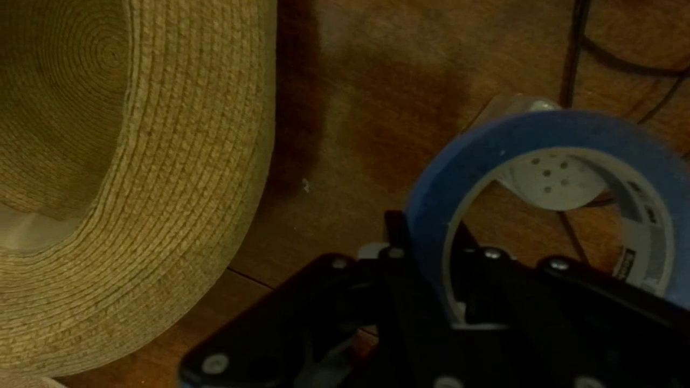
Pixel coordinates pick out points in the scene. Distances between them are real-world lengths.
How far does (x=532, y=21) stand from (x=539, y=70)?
30mm

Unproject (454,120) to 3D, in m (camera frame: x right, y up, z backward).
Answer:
(0.072, 0.051, -0.267)

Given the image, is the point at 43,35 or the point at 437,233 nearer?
the point at 437,233

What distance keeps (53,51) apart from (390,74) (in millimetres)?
238

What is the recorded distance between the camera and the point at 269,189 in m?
0.29

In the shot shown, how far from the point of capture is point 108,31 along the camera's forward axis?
10.68 inches

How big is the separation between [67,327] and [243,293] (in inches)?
5.87

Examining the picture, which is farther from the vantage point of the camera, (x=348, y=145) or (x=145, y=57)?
(x=348, y=145)

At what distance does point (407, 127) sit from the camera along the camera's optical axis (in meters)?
0.27

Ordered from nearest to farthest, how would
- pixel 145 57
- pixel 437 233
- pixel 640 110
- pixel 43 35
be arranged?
pixel 437 233
pixel 145 57
pixel 640 110
pixel 43 35

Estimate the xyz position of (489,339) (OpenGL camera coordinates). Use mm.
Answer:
(33, -34, -92)

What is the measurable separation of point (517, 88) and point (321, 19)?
135 mm

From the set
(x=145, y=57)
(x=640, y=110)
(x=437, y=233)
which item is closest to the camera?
(x=437, y=233)

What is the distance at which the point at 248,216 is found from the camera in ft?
0.65

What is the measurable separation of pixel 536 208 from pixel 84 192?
31.2 centimetres

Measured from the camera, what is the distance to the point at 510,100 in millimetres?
242

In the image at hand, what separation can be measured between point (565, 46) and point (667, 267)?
6.26 inches

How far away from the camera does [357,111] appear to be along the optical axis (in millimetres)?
271

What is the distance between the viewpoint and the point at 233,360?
0.08 meters

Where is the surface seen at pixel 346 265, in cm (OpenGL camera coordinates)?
(0.0, -2.1, -12.1)

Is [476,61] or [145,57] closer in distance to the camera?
[145,57]

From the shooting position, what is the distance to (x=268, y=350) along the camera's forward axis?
8.7cm

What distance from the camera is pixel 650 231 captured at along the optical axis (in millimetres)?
150
